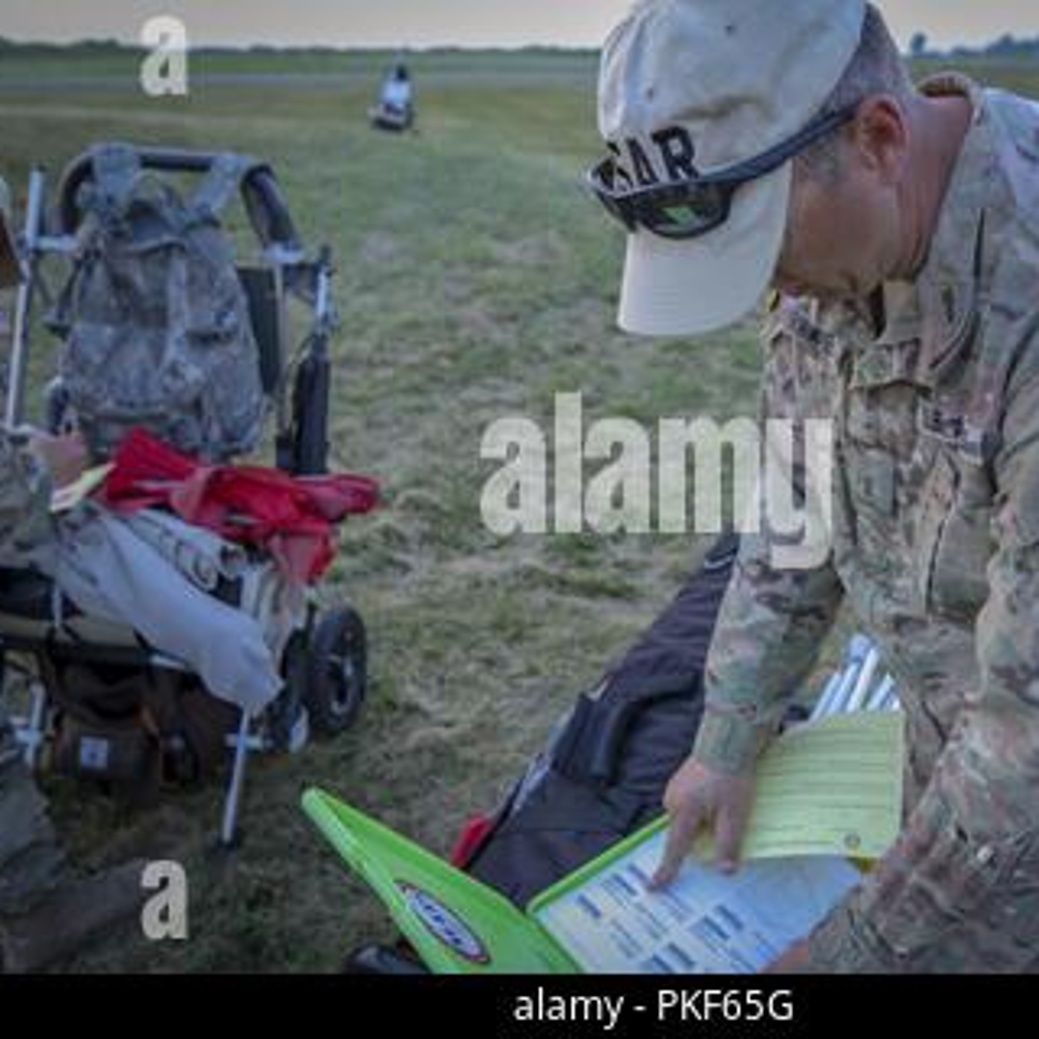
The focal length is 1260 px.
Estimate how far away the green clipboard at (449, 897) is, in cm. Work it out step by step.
Edge pixels: (301, 804), (573, 973)
Physical size ≈ 38.7 cm
Size in pixels = √((573 − 301)² + (973 − 804)²) = 320 px
Distance = focal length × physical size ÷ size in pixels = 1260 × 38.7 ÷ 320 = 152.4 cm
